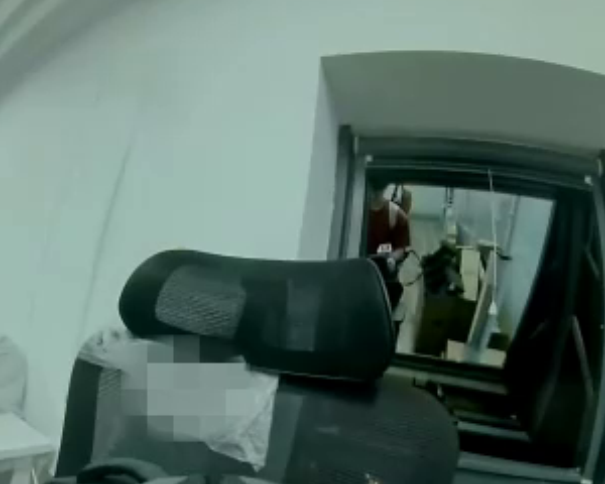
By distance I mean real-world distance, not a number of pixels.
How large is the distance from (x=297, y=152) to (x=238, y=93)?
307 millimetres

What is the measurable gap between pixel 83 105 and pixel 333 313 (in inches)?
58.42

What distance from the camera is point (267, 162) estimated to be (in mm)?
726

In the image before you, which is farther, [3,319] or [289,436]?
[3,319]

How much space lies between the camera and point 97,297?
28.21 inches

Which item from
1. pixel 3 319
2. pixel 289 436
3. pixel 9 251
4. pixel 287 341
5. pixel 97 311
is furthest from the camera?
pixel 9 251

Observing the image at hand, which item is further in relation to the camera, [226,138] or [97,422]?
[226,138]

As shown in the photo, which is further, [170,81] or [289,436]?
[170,81]

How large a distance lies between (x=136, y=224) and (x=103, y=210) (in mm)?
183

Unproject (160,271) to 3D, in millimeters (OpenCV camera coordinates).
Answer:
(-218, 38, 441)

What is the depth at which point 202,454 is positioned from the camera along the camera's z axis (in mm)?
309

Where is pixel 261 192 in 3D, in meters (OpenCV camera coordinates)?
(-0.089, -0.111, 0.695)

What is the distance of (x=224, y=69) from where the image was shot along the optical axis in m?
0.931

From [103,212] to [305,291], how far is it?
0.765 meters

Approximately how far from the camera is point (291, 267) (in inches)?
18.22

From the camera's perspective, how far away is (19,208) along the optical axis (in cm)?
107.7

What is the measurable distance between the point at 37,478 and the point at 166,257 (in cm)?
75.3

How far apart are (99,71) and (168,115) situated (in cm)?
78.9

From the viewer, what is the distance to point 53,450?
0.529m

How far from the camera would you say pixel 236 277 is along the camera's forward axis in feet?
1.501

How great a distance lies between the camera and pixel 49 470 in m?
0.490

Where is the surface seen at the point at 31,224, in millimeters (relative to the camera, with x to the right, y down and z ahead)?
(-1099, -145, 986)

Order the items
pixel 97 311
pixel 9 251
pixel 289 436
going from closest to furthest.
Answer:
1. pixel 289 436
2. pixel 97 311
3. pixel 9 251
